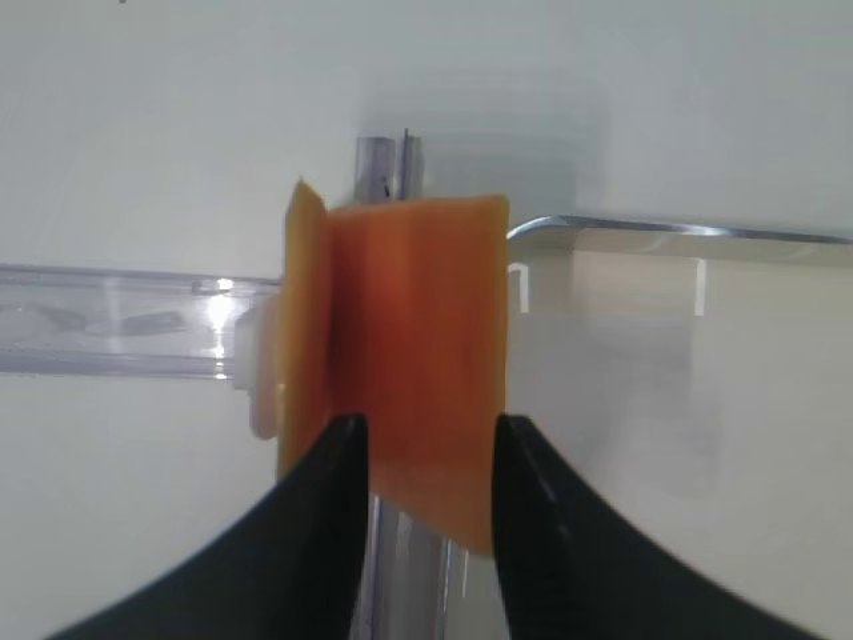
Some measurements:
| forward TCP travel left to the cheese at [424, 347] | 4.3 cm. |
